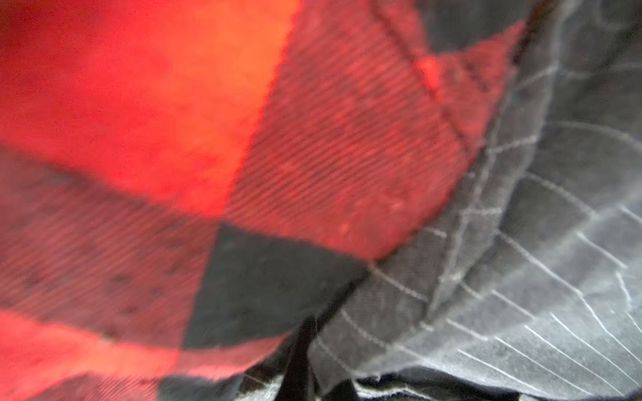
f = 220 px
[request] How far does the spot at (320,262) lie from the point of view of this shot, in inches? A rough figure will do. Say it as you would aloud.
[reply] two inches
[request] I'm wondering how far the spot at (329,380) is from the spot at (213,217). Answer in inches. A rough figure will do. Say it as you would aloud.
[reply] two inches
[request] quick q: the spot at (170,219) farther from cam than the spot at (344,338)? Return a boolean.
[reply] false
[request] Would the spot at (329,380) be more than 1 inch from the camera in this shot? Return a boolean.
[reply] true
